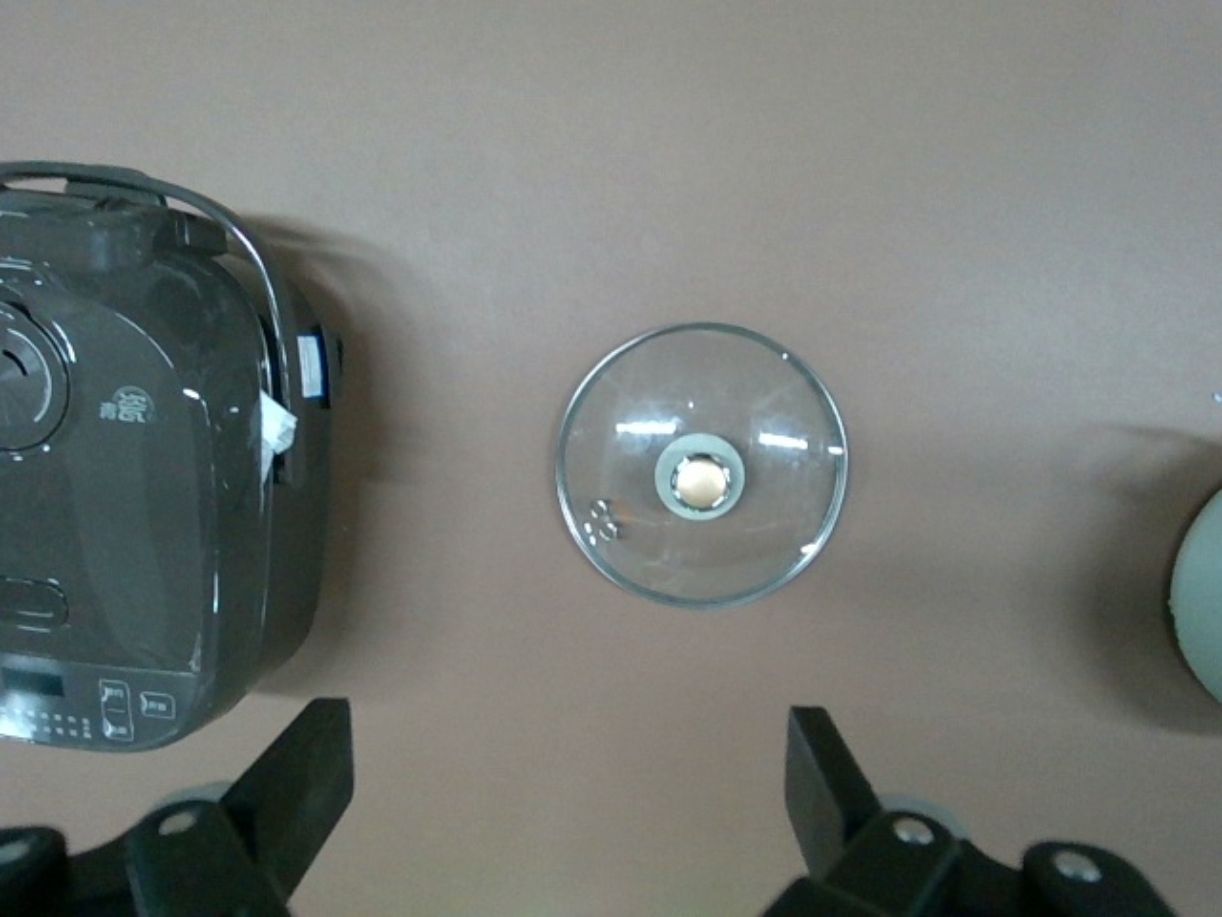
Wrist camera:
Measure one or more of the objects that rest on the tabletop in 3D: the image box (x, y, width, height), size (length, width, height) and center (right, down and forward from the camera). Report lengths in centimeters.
- glass pot lid: [556, 323, 292, 285]; [23.6, 23.2, 4.2]; [7.4, 1.2, 59.9] cm

